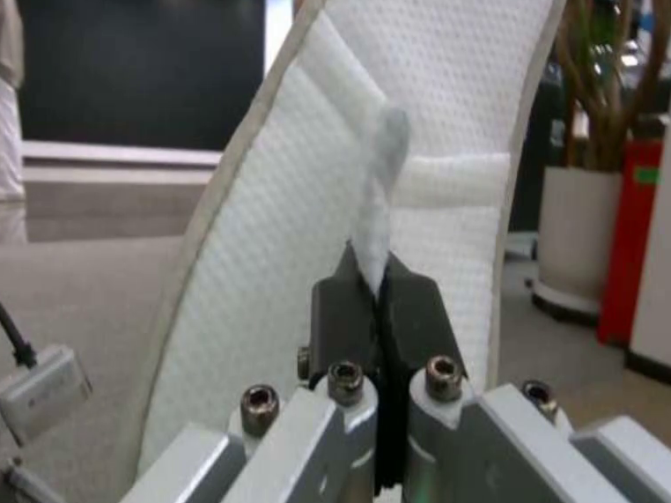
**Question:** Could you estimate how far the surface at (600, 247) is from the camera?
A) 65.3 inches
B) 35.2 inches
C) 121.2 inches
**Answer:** A

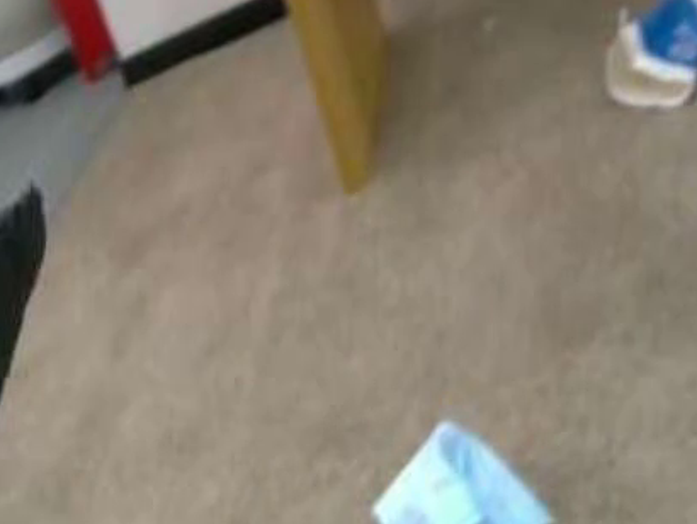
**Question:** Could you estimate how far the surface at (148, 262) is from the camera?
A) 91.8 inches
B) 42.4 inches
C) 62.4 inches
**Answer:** B

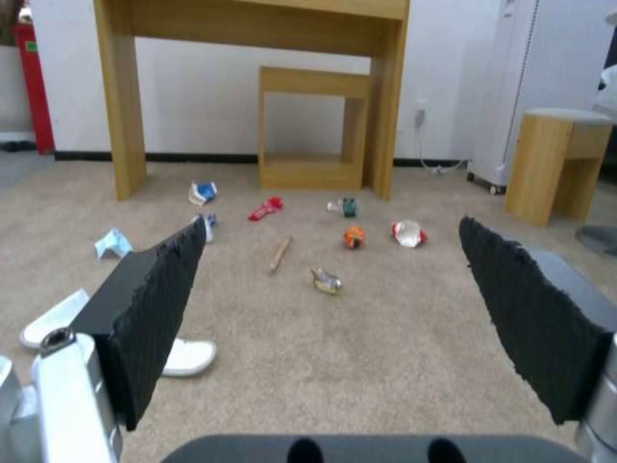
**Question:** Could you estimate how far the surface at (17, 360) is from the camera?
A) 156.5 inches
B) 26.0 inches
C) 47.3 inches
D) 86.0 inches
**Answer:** B

